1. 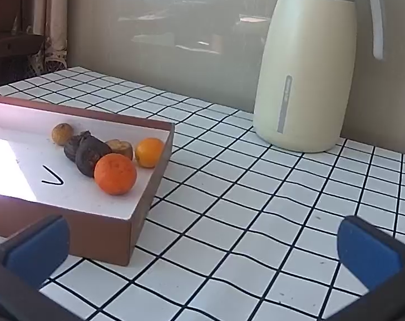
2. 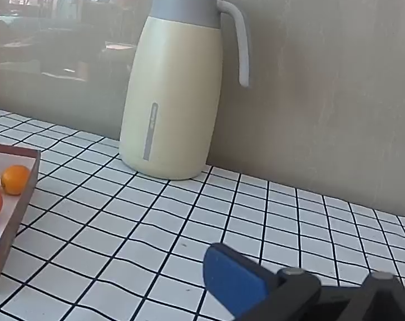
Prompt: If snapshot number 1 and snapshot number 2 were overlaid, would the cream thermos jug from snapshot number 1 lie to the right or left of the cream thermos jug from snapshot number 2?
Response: right

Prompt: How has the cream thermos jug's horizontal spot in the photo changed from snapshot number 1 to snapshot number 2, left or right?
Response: left

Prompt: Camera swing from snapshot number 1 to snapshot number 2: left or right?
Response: right

